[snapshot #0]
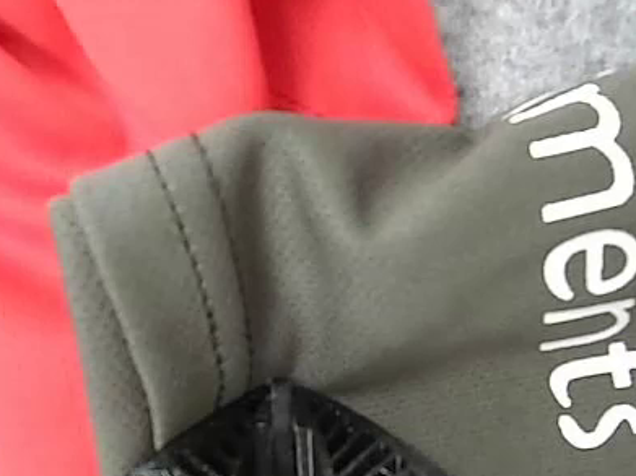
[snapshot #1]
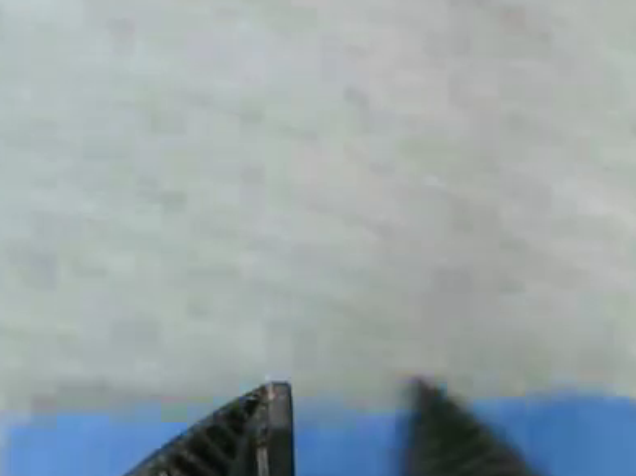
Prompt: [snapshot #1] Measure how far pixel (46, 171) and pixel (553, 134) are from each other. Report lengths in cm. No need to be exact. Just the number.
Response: 16

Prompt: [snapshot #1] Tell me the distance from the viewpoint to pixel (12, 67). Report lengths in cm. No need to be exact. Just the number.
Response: 20

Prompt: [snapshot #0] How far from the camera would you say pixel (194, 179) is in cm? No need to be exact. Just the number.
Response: 11

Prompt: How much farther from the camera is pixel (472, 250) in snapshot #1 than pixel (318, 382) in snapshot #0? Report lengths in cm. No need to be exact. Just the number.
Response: 11

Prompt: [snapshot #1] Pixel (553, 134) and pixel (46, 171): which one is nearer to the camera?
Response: pixel (46, 171)

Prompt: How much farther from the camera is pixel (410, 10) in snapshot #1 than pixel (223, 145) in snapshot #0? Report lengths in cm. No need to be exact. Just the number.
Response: 13

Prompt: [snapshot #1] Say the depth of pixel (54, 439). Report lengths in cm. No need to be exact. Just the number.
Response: 18

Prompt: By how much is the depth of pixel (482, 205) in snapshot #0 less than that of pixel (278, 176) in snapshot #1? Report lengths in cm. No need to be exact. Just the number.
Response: 10

